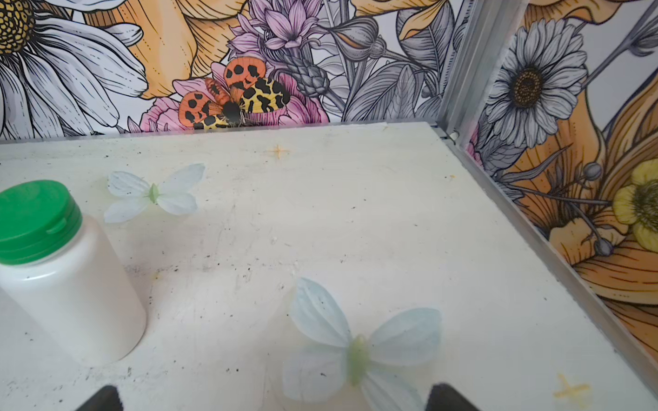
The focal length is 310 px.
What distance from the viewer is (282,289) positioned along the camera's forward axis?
228mm

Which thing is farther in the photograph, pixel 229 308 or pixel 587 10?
pixel 587 10

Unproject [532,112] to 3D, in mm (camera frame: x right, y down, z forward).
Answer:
(212, -92, 383)

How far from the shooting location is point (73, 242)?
0.126 m

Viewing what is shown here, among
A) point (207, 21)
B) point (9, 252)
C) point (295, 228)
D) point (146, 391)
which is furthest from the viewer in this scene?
point (207, 21)

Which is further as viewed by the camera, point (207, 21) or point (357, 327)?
point (207, 21)

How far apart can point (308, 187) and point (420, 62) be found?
0.801 feet

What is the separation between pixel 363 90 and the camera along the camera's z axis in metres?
0.452

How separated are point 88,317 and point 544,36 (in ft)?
1.500

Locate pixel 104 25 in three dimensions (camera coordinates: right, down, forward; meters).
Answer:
(-0.259, -0.194, 0.328)

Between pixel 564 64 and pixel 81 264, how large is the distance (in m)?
0.428

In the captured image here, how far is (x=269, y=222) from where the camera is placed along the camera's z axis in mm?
279

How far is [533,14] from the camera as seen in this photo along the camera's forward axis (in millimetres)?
377

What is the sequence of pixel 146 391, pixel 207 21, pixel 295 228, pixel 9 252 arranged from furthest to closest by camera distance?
pixel 207 21 > pixel 295 228 > pixel 146 391 > pixel 9 252

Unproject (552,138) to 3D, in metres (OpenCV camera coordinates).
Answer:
(0.219, -0.062, 0.363)

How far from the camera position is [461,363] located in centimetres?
20.7

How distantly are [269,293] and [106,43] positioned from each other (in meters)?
0.346

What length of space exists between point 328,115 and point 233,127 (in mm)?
138

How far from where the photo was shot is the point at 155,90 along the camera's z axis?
38.2 centimetres

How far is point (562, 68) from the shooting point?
0.350 metres

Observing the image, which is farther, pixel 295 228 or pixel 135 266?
pixel 295 228

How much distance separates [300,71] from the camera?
0.417 m

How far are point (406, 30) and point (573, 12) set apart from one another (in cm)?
15.5
